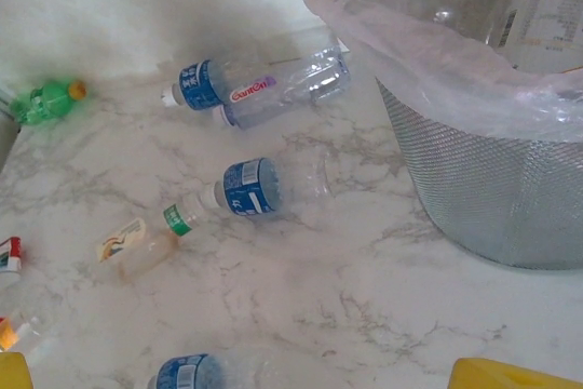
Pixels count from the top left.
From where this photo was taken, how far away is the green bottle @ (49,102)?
~76.8 cm
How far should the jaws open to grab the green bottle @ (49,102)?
~6.0 cm
